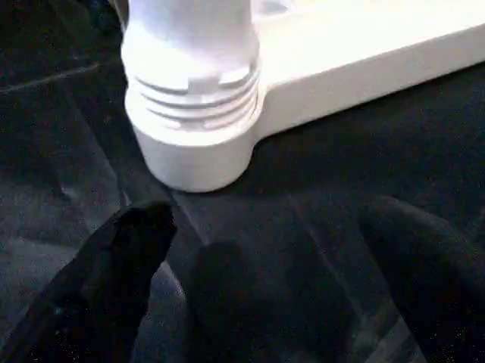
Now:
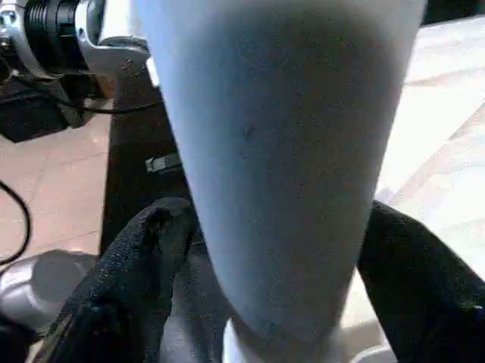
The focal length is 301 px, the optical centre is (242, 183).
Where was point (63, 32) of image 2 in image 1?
out of view
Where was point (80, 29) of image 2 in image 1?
out of view
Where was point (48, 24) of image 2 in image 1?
out of view
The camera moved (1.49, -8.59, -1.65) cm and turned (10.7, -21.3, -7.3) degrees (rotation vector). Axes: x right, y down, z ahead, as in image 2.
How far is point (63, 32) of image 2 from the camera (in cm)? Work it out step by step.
Same point in image 1: out of view, so can't triangulate
Depth by eye ≈ 22.5 cm
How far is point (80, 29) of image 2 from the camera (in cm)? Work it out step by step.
Same point in image 1: out of view, so can't triangulate
Depth by eye ≈ 21.8 cm
